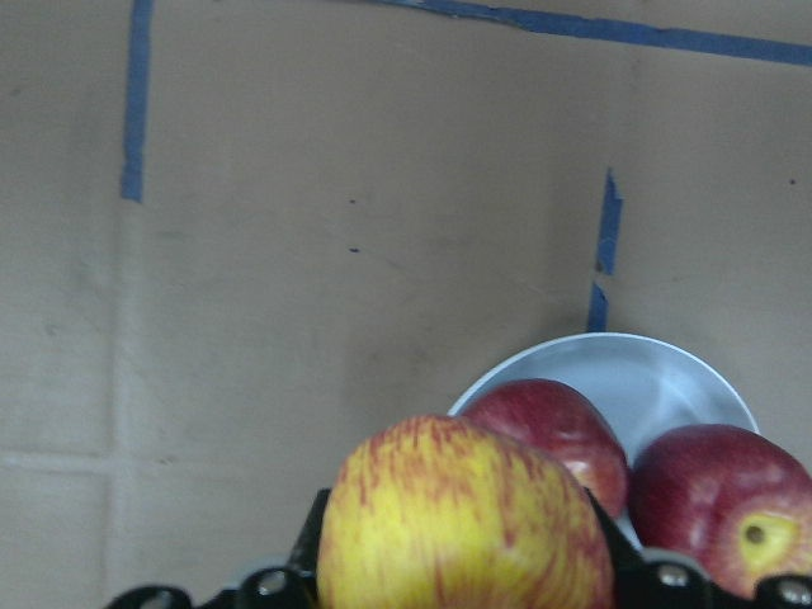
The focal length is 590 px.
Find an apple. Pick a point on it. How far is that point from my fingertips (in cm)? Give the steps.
Where the fingertips would meet: at (452, 518), depth ≈ 16.0 cm
Apple: at (449, 514), depth ≈ 11.2 cm
Forward = object depth − fingertip depth = 11.2 − 16.0 = -4.8 cm
Right of the fingertips ≈ -0.4 cm
Down from the fingertips ≈ -1.8 cm
Straight-line distance = √(forward² + right² + down²) = √((-4.8)² + (-0.4)² + (-1.8)²) = 5.1 cm
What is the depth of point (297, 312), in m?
0.292
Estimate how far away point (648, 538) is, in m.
0.268
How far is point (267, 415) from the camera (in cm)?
29.8
